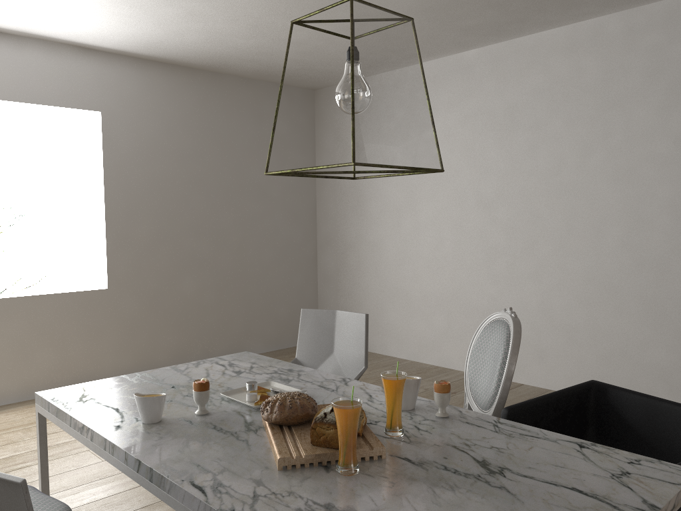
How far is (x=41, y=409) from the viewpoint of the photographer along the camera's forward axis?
6.47 feet

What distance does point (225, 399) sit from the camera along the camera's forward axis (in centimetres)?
191

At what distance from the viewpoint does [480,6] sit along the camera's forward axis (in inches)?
134

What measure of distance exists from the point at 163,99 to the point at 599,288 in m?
3.38

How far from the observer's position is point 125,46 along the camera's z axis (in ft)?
13.4

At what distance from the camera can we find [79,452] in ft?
9.79

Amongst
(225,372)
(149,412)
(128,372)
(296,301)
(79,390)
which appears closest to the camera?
(149,412)

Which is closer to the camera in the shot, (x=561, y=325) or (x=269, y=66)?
(x=561, y=325)

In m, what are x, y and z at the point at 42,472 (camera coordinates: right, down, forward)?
(-1.02, 0.74, 2.02)

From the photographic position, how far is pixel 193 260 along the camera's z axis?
471cm

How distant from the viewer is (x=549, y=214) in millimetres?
3901

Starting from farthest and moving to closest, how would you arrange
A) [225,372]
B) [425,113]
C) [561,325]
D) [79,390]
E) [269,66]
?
1. [269,66]
2. [561,325]
3. [225,372]
4. [79,390]
5. [425,113]

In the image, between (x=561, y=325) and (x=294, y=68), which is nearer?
(x=561, y=325)

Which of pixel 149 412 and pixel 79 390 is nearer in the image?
pixel 149 412

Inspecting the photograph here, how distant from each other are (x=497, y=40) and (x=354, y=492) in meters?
3.59

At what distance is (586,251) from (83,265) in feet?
11.9

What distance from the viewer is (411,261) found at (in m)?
4.78

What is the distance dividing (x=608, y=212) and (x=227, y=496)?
3.14 m

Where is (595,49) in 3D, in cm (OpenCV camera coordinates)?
(157, -127, 363)

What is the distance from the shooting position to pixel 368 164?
4.04 feet

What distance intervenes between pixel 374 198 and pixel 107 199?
2124 mm

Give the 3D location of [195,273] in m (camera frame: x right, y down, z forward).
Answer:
(-1.16, 0.14, 4.74)

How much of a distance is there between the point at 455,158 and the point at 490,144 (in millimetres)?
313
